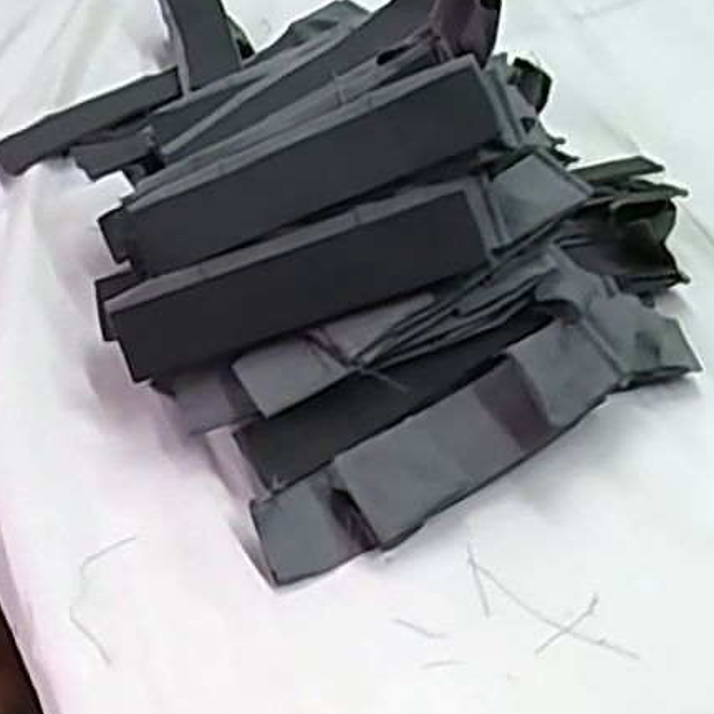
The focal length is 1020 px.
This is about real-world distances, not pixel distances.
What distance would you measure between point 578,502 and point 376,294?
14.2cm

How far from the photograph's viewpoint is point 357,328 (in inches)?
19.81

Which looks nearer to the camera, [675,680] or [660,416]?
[675,680]

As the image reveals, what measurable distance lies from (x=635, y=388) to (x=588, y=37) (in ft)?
1.300

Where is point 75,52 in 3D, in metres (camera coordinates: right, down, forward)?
(-0.223, -0.242, 0.813)

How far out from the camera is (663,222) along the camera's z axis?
0.565m

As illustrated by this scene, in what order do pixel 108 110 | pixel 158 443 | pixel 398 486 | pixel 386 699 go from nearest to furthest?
pixel 386 699 < pixel 398 486 < pixel 158 443 < pixel 108 110

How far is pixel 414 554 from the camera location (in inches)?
18.84

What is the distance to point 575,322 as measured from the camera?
516 millimetres

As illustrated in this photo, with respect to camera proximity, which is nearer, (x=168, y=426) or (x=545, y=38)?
(x=168, y=426)

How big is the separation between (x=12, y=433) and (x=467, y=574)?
0.245 metres

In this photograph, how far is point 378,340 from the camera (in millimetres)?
500

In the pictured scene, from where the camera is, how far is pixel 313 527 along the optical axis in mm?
480

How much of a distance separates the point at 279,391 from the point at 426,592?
0.118 meters

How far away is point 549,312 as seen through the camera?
51.7 centimetres

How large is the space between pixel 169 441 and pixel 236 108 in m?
0.193

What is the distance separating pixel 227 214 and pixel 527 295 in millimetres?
154

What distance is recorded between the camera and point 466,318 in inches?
20.16

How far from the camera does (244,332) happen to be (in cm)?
50.9

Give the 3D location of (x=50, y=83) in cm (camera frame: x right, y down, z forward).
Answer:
(-22.9, -20.5, 76.9)

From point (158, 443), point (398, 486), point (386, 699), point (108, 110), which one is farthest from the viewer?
point (108, 110)

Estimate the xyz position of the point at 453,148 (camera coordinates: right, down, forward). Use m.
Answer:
(0.046, -0.100, 0.490)

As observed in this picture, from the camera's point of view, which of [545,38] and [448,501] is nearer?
[448,501]
